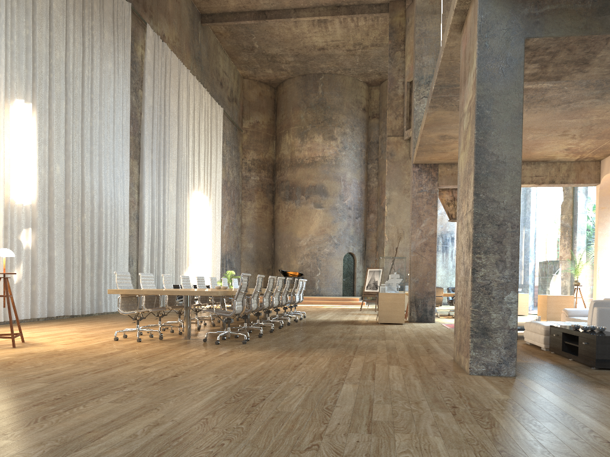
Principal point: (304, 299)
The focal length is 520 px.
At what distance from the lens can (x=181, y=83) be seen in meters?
18.4

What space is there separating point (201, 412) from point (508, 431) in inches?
76.1

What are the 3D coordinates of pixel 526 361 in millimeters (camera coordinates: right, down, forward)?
(2614, 736, 6184)

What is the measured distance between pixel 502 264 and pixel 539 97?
453cm

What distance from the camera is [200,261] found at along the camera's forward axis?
20771mm

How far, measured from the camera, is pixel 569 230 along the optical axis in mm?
16210

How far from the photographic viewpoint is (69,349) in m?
6.61

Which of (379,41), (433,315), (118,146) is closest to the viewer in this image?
(433,315)

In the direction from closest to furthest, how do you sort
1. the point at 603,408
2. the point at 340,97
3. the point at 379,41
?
the point at 603,408
the point at 379,41
the point at 340,97

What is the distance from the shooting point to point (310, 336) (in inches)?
347

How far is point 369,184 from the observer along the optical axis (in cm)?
2806

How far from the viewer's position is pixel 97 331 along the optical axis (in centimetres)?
907

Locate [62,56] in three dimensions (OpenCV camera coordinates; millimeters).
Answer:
(-5400, -5411, 11645)

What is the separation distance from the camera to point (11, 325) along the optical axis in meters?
6.75

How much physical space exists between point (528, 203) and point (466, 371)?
26.7 meters

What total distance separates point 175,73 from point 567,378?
16.9 meters

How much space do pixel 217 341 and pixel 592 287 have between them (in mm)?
24808

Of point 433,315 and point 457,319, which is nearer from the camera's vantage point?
point 457,319

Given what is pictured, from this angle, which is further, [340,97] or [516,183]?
[340,97]

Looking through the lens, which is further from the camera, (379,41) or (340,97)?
(340,97)

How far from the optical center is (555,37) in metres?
4.98

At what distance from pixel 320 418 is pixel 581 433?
5.13 feet

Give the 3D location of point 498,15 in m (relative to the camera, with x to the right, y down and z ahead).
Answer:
(1.86, -2.73, 5.04)
